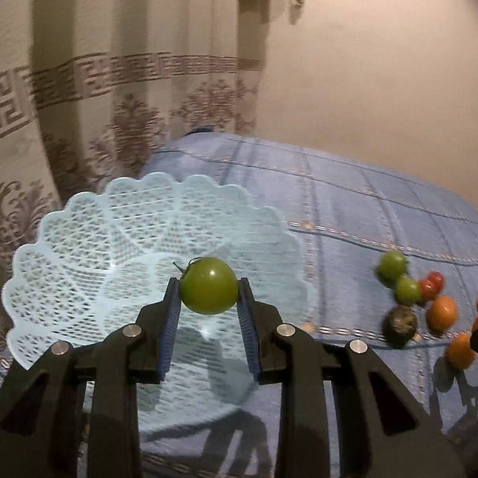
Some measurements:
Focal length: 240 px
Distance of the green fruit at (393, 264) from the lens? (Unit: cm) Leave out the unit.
19.4

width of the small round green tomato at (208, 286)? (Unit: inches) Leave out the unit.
1.1

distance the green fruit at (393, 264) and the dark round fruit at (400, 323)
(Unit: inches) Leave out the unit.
2.7

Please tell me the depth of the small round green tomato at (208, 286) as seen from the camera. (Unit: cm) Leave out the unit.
10.9

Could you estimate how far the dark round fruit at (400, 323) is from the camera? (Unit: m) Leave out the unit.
0.148

